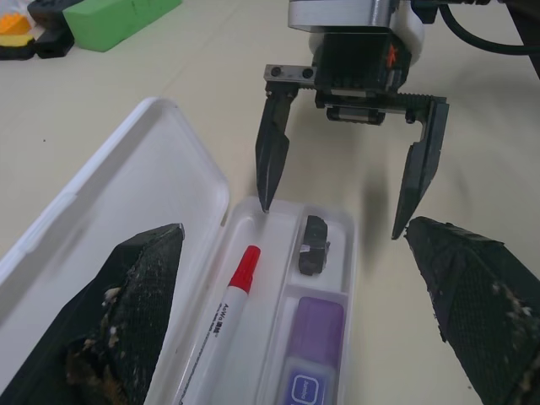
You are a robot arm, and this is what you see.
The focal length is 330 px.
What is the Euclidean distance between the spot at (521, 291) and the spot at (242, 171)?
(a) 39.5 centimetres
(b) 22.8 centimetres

(b)

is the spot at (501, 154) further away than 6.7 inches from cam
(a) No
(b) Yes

(b)

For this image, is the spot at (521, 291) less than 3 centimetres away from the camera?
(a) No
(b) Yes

(a)

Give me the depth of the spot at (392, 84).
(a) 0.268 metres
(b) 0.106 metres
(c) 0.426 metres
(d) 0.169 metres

(d)

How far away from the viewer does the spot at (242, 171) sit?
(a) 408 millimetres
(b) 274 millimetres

(b)

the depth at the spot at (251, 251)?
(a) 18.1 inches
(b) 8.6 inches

(b)

